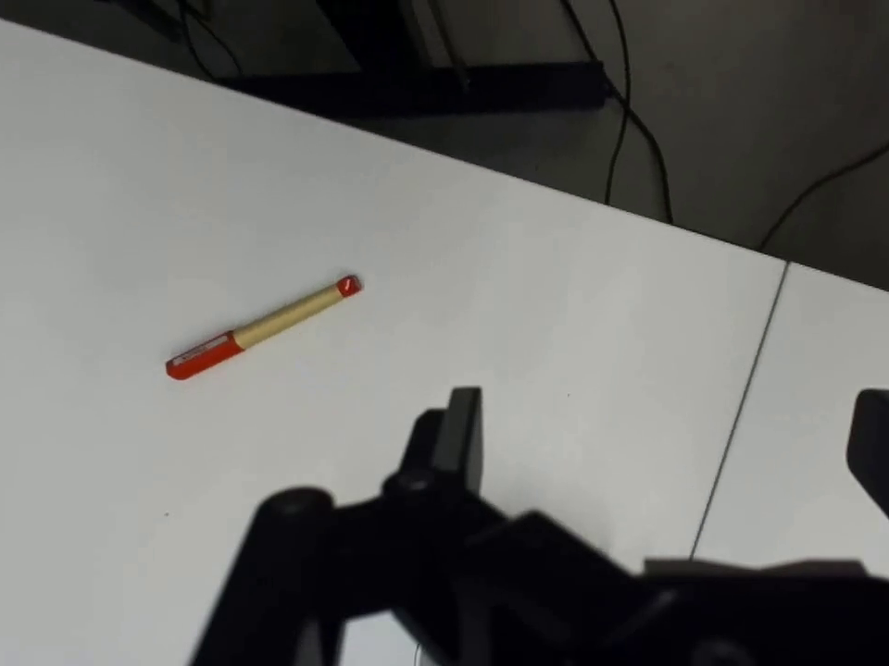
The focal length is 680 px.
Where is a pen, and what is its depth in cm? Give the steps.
Location: (265, 327)
Edge pixels: (168, 375), (359, 279)
Size in the image = sqrt((359 - 168)^2 + (375 - 279)^2) = 214 px
Actual size ≈ 13.5 cm
Depth = focal length * actual size / size in the image = 680 * 13.5 / 214 = 42.9 cm
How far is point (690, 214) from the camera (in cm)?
126.4
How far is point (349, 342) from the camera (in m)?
0.444
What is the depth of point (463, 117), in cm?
123.5
